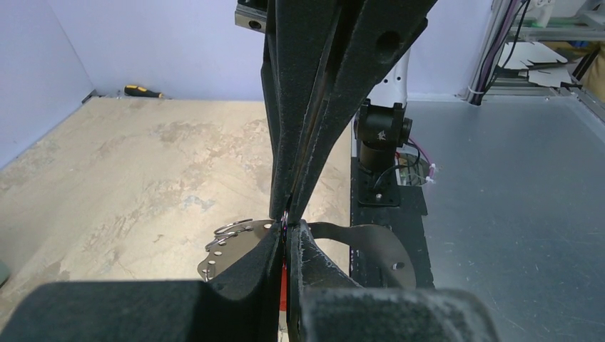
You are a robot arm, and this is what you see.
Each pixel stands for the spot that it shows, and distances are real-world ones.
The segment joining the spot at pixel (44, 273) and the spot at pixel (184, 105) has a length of 47.3 centimetres.
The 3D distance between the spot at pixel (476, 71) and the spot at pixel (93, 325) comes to 83.6 centimetres.
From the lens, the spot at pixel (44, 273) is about 44.7 centimetres away.
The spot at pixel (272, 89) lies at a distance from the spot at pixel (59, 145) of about 75.6 centimetres.
